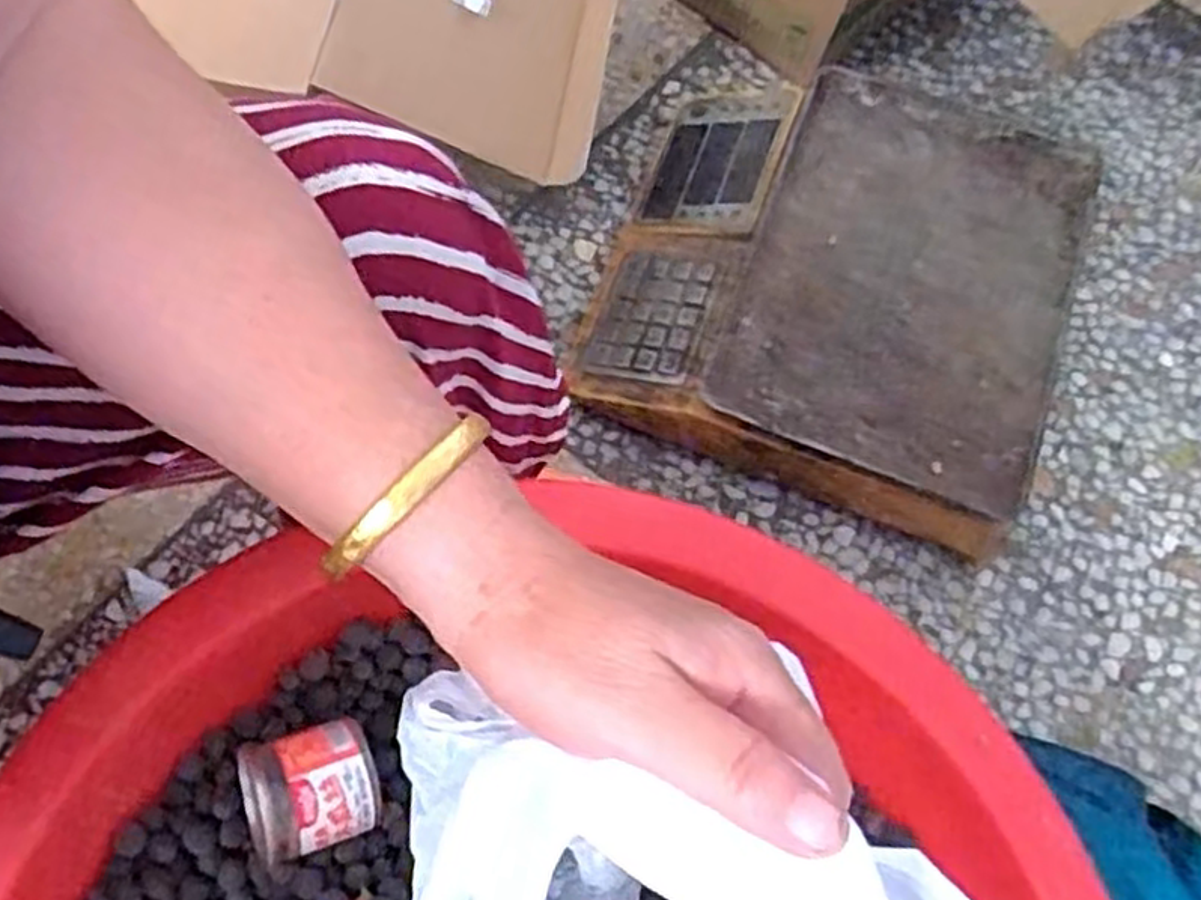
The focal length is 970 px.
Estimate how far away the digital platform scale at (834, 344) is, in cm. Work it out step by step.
Endpoints: (620, 229), (1052, 397)
Physical span ≈ 37.2 cm
Span in the image = √((1052 − 620)² + (397 − 229)²) = 464 px
Distance = focal length × physical span / span in the image = 970 × 37.2 / 464 = 77.8 cm
